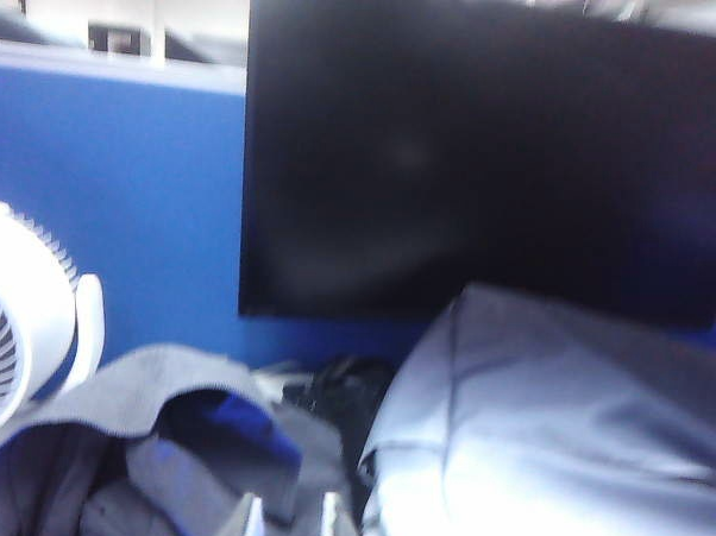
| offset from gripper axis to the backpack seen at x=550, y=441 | 15 cm right / 20 cm down |
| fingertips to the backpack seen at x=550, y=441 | 33 cm |
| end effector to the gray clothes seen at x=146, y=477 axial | 18 cm |
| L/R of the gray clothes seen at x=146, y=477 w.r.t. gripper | Left |
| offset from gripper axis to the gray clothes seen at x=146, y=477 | 12 cm left / 20 cm down |
